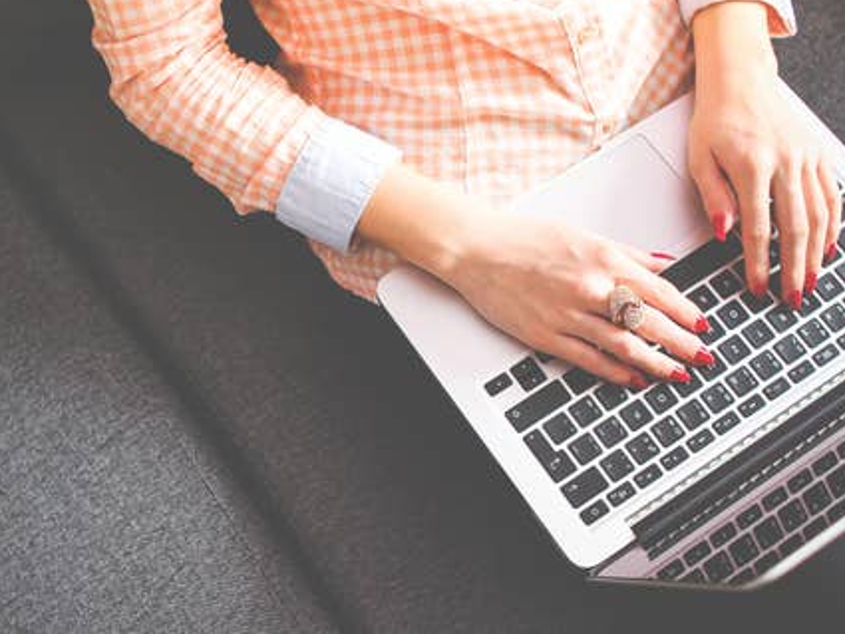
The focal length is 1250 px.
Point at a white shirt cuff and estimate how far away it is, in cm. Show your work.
Location: (333, 181)
Endpoints: (305, 235), (360, 132)
Size in pixels = √((360 − 305)² + (235 − 132)²) = 117 px
Real size ≈ 8.0 cm
Depth = focal length × real size ÷ size in pixels = 1250 × 8.0 ÷ 117 = 85.5 cm
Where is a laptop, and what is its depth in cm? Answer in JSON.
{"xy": [760, 394], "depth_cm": 80.8}
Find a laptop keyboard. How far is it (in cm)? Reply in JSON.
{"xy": [724, 390], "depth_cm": 81.0}
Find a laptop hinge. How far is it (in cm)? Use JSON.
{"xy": [788, 436], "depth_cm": 80.5}
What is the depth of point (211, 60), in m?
0.86
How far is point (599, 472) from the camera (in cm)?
79.6
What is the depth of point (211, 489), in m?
0.94
